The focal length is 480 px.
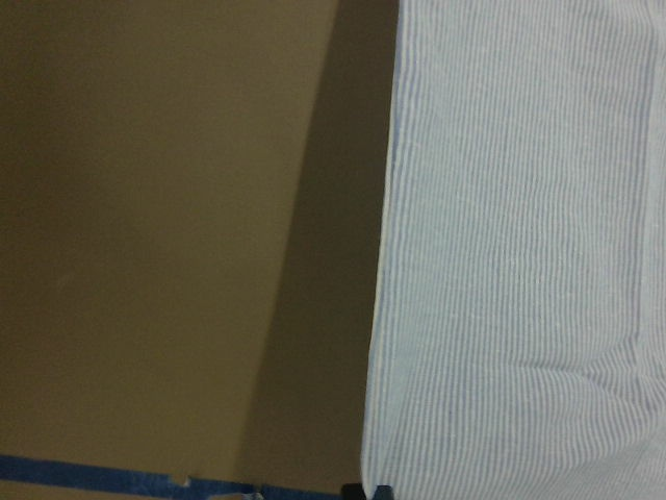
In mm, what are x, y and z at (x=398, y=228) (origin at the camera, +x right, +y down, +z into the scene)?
(26, -10, 198)

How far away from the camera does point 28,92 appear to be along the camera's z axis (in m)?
0.179

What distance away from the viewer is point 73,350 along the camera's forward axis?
0.182 m

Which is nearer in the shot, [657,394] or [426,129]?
[426,129]

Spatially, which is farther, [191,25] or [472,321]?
[472,321]

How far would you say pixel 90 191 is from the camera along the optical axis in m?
0.183

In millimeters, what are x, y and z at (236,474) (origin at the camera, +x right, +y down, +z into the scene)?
(-38, 88, 191)

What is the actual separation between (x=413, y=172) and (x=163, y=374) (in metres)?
0.129

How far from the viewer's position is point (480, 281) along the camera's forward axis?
0.716 feet

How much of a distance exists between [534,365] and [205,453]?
14.7cm

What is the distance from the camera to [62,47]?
181 millimetres

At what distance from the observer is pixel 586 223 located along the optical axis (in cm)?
21.9

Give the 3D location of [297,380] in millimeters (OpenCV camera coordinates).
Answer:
(-15, 51, 195)

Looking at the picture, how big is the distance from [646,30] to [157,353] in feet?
0.825

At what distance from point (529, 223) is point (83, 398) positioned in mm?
200

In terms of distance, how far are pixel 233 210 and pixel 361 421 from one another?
100 mm

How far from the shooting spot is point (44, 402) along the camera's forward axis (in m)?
0.181

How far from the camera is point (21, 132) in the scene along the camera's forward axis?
179 mm

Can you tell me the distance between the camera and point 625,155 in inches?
8.55

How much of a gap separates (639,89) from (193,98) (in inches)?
7.66
